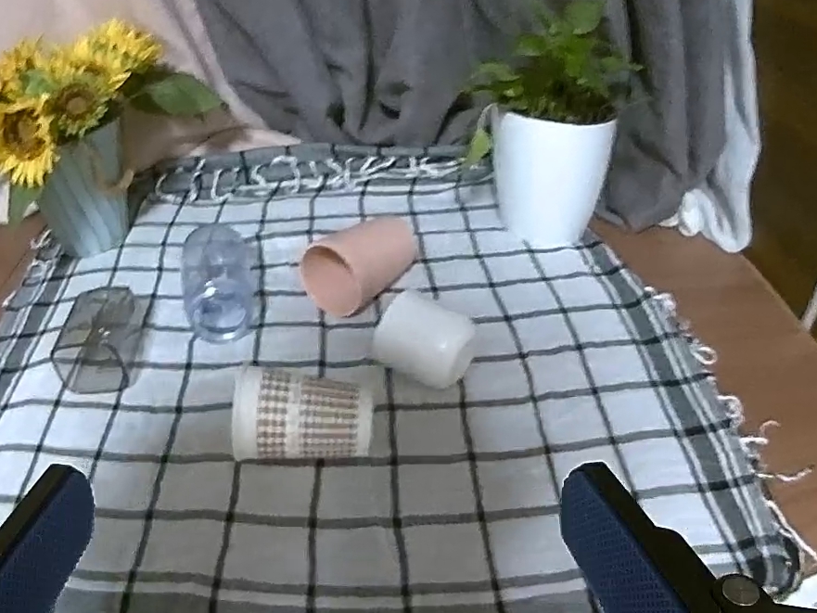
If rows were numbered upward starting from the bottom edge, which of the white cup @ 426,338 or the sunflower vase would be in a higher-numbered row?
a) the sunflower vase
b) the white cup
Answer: a
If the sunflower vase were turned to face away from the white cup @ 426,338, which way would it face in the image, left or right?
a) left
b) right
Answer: a
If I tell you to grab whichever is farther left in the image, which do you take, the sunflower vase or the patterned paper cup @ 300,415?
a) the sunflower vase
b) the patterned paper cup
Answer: a
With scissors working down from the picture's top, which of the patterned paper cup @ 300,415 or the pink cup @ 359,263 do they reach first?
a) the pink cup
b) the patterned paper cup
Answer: a
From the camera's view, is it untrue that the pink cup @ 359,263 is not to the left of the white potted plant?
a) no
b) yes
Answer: b
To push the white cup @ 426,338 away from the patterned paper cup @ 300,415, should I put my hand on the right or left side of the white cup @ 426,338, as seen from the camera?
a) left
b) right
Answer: a
